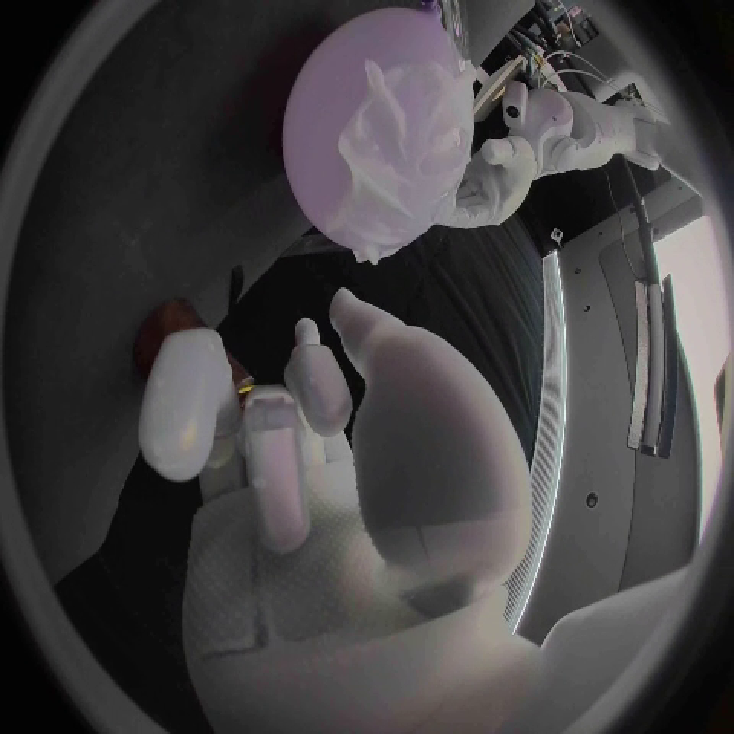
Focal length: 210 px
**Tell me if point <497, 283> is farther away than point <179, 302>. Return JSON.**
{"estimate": true}

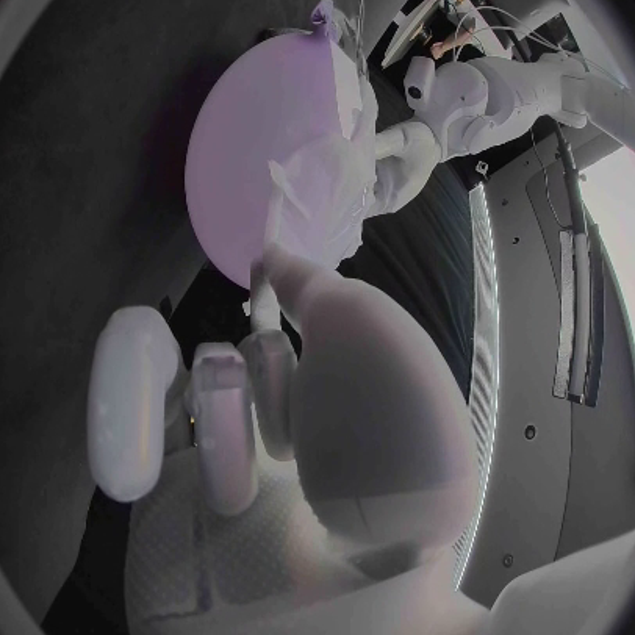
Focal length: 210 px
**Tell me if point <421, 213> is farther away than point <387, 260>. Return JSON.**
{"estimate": true}

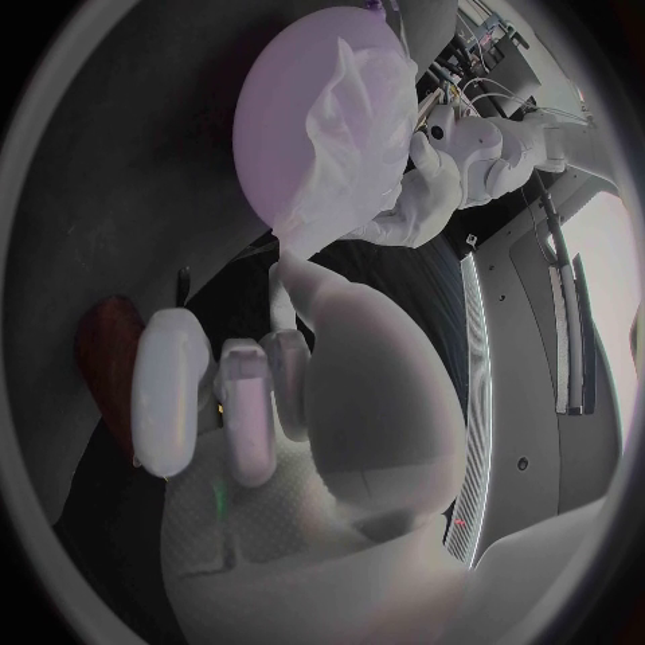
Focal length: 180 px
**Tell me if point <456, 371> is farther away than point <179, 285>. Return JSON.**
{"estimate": true}

